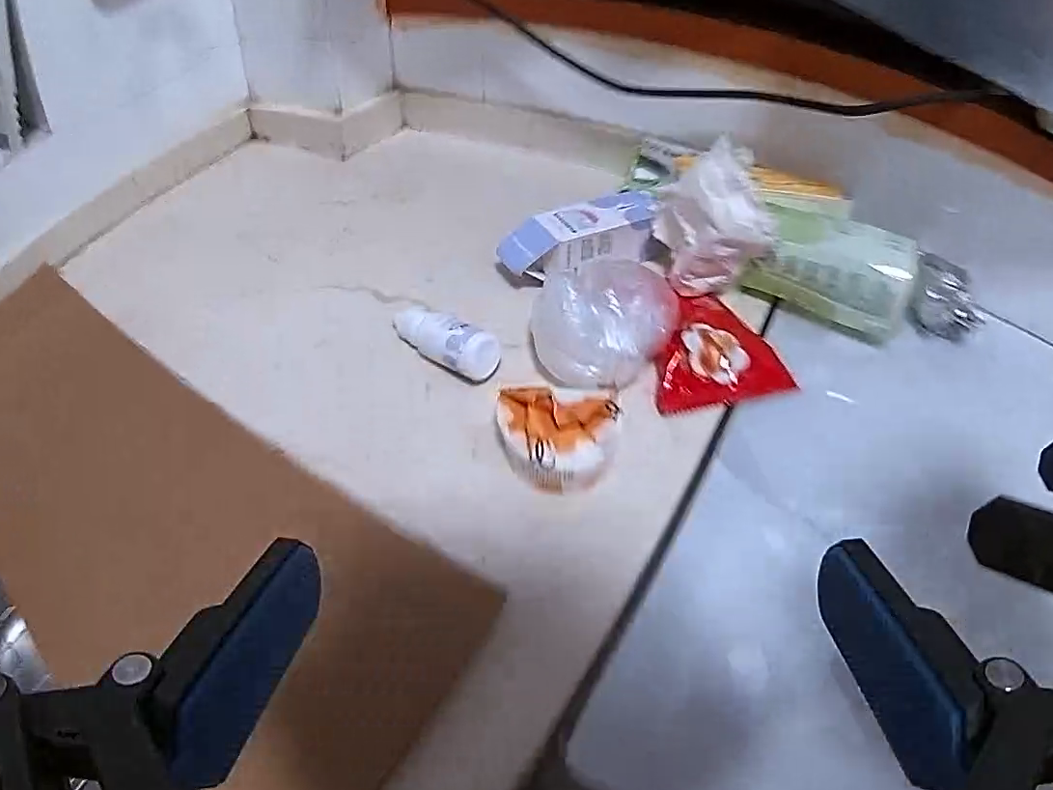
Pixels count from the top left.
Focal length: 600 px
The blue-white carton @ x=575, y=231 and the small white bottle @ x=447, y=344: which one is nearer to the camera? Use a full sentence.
For the blue-white carton @ x=575, y=231 versus the small white bottle @ x=447, y=344, closer to the camera is the small white bottle.
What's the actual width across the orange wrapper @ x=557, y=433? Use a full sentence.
Width-wise, the orange wrapper @ x=557, y=433 comes in at 0.048 metres.
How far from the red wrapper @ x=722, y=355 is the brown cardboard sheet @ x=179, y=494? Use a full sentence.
Measured in 3D, the distance from the brown cardboard sheet @ x=179, y=494 to the red wrapper @ x=722, y=355 is 0.284 metres.
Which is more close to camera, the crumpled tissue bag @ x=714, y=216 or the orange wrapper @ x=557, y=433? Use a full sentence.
Of the two, the crumpled tissue bag @ x=714, y=216 and the orange wrapper @ x=557, y=433, the one nearest the camera is the orange wrapper.
